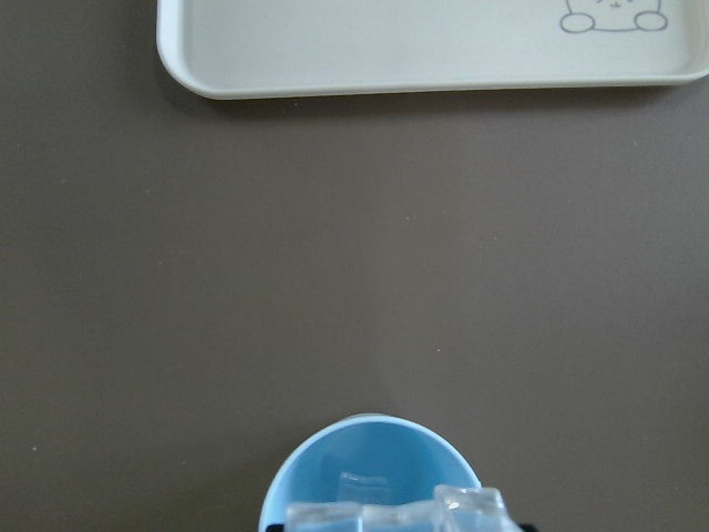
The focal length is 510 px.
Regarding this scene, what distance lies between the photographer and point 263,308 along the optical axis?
0.259 metres

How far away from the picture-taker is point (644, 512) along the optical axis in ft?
0.802

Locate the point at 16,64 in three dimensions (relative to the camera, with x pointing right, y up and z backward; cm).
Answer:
(-18.6, 10.9, -27.9)

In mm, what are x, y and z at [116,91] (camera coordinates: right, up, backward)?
(-129, 93, -277)

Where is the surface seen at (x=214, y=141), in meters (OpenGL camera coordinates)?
(-0.075, 0.065, -0.272)

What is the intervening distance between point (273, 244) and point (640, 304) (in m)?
0.190

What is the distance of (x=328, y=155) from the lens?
271mm

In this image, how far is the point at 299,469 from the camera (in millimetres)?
200

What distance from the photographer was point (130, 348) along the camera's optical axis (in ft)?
0.840

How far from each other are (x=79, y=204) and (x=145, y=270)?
51 millimetres

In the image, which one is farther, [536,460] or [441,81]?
[441,81]

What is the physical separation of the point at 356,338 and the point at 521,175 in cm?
12.1

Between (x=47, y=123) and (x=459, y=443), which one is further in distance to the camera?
(x=47, y=123)

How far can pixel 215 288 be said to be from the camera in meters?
0.261

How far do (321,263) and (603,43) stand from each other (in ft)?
0.638

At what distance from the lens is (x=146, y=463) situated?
0.248 m

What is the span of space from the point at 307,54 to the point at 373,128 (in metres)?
0.055

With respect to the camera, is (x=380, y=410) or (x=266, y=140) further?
(x=266, y=140)

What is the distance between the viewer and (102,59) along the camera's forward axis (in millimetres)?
279

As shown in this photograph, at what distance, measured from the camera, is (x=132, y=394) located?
253 mm

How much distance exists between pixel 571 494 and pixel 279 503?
0.484 feet
